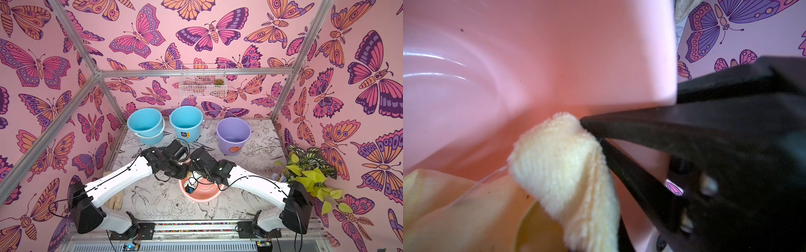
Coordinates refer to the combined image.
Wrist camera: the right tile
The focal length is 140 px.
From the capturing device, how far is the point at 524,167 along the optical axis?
0.06m

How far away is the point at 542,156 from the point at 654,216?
0.06m

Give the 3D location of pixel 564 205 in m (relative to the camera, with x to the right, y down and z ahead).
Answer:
(-0.015, 0.030, 0.056)

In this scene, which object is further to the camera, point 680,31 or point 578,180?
point 680,31

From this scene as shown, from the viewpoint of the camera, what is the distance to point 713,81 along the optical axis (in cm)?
6.2

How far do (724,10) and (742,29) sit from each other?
0.246 feet

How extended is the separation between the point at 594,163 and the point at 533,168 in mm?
24

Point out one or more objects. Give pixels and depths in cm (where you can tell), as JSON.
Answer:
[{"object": "pale yellow cloth", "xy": [560, 166], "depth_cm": 5.6}, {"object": "inner wall", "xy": [556, 55]}]

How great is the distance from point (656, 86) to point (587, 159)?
0.04 metres

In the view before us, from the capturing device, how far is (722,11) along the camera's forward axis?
1.444 ft

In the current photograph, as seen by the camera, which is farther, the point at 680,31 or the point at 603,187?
the point at 680,31

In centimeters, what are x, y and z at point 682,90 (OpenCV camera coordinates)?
(3.5, -1.4, 6.1)

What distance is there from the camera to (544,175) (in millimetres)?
55

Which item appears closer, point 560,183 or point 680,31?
point 560,183

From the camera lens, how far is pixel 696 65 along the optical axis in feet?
1.92

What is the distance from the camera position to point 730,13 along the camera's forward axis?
0.43m

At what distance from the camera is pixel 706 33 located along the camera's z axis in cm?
50.2

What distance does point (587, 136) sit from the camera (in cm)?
6.8
